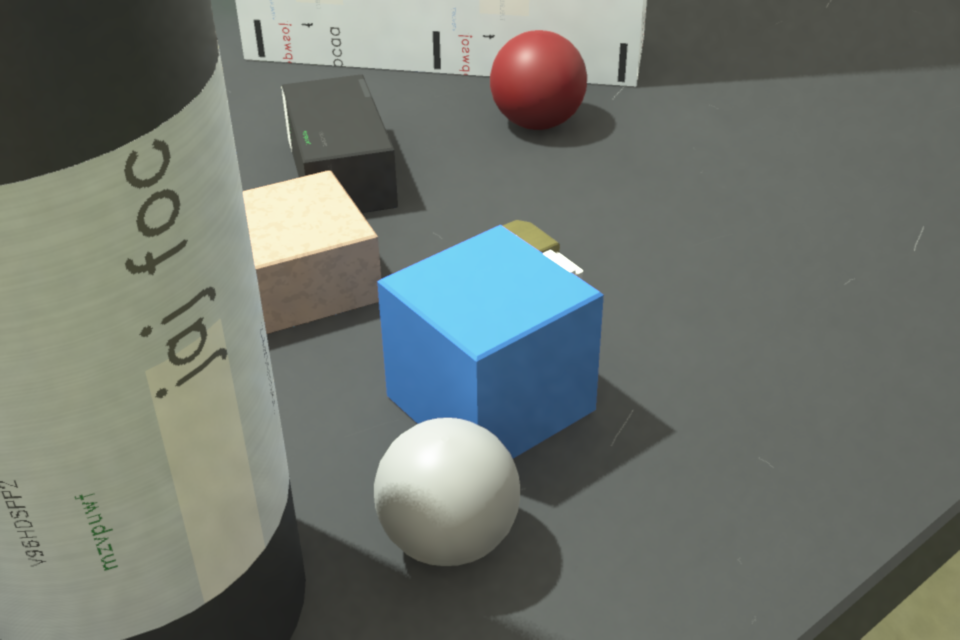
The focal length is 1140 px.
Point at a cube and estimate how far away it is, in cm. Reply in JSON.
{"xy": [492, 339], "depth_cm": 31.8}
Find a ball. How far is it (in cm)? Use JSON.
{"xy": [538, 79], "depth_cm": 47.8}
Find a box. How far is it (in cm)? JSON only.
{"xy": [342, 138], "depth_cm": 44.8}
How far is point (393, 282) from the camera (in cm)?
33.9
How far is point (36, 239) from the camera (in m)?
0.187
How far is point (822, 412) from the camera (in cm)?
36.2
